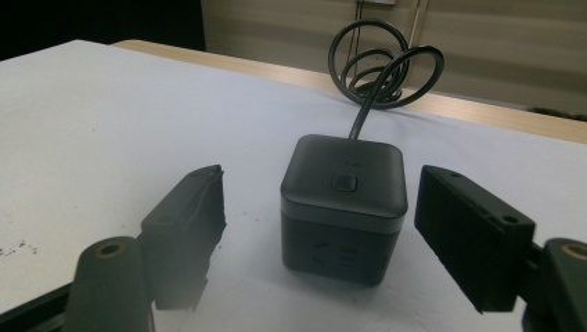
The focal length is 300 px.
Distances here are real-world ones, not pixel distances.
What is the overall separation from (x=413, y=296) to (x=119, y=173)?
227 mm

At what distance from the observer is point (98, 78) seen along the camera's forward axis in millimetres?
389

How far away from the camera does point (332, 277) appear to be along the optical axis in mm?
167

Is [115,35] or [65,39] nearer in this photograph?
[65,39]

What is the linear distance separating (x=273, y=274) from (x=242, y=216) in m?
0.049

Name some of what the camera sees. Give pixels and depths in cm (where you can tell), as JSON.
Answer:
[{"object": "cord", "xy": [380, 76]}, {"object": "cube", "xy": [344, 208], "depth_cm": 13.5}]

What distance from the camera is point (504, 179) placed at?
23.6 cm

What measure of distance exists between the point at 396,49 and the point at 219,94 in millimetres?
1129

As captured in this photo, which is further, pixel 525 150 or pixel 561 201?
pixel 525 150

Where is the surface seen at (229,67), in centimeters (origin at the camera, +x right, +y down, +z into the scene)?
(-9.9, -15.2, 46.4)

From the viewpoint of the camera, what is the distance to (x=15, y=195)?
22.0cm

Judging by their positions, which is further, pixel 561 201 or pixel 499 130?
pixel 499 130

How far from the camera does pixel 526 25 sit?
105.8 centimetres

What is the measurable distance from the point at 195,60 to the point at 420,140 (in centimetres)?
37.7

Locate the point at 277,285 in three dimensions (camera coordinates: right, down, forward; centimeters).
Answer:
(-0.8, 6.6, 16.5)

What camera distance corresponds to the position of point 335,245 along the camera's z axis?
14.9 cm

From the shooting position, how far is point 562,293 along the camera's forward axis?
0.173 ft

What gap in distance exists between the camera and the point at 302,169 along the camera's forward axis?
15.4cm
